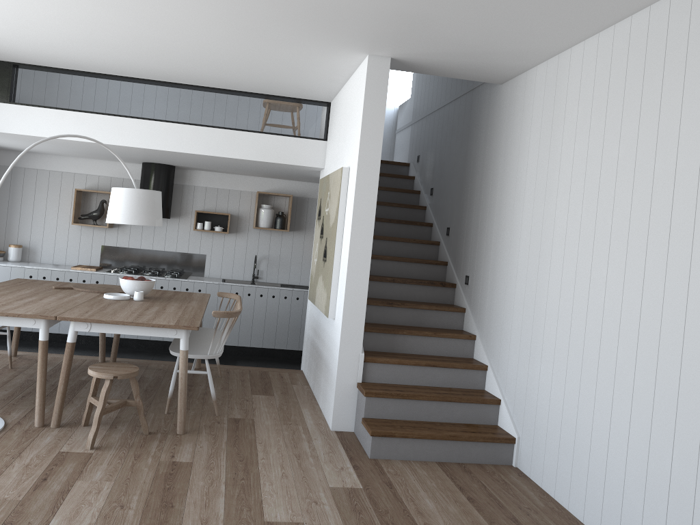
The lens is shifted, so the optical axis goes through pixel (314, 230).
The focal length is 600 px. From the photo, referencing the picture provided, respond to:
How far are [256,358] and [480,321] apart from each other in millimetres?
3356

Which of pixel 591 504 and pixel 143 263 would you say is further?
pixel 143 263

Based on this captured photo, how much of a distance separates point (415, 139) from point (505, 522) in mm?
4916

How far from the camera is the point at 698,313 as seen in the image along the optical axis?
106 inches

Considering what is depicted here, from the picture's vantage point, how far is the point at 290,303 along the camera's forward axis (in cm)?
760

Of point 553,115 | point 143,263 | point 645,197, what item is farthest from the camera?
point 143,263

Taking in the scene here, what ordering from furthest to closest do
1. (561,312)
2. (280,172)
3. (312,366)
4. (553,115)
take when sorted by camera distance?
(280,172)
(312,366)
(553,115)
(561,312)

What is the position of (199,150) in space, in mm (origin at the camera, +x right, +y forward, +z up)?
(-1172, 6134, 806)

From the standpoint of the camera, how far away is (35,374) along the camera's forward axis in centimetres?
527

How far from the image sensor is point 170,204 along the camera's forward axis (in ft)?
25.3

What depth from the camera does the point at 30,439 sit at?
3794 millimetres

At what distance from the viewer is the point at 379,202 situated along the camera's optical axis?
6.55 meters

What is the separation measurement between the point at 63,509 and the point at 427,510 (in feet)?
6.23

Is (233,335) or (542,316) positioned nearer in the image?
(542,316)

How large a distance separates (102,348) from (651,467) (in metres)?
4.79

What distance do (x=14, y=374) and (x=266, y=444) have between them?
2543mm

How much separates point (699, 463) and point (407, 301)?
9.56 ft

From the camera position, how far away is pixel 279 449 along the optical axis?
4.04 metres

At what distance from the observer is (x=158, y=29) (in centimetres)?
445

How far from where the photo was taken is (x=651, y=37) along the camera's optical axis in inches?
126

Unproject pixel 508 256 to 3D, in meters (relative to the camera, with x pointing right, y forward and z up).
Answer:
(1.47, 4.58, -0.20)

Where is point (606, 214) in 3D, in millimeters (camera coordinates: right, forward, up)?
(1653, 3433, 90)
